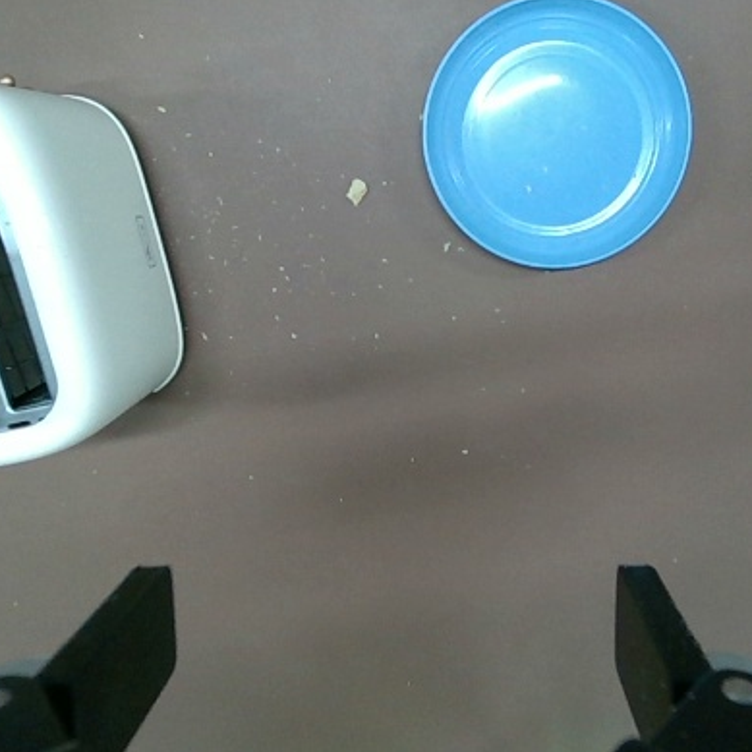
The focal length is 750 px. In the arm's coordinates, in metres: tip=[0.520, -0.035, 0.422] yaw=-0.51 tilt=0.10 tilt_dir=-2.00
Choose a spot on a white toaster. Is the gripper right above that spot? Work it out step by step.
White toaster: pixel (20, 182)
Spot straight below the gripper: (427, 273)
Gap right in the image ≈ -0.220 m
Gap up in the image ≈ 0.081 m
Image right, in the arm's axes = (cos(yaw), sin(yaw)) = (cos(-0.51), sin(-0.51)) = (0.873, -0.488)
Image up, in the arm's axes = (-sin(yaw), cos(yaw)) = (0.488, 0.873)
Move = gap right · image right + gap up · image up = -0.220 · (0.873, -0.488) + 0.081 · (0.488, 0.873) = (-0.153, 0.178) m
Goal = tip + move = (0.520, -0.035) + (-0.153, 0.178) = (0.367, 0.143) m
Length of the move = √((-0.153)² + 0.178²) = 0.235 m
Lined up (within 0.02 m)? 0.235 ≥ 0.02, so no
